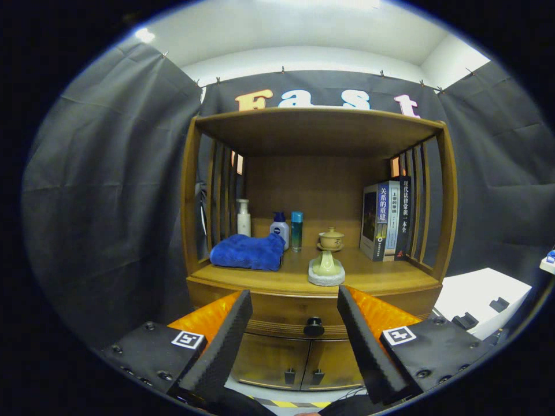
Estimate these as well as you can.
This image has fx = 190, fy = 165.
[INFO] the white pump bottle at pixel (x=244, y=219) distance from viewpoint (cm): 63.0
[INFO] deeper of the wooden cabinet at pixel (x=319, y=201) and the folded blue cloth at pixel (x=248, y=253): wooden cabinet
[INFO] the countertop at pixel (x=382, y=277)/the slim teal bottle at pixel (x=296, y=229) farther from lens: slim teal bottle
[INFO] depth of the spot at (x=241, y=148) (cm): 59.3
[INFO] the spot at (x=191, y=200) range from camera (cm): 38.4
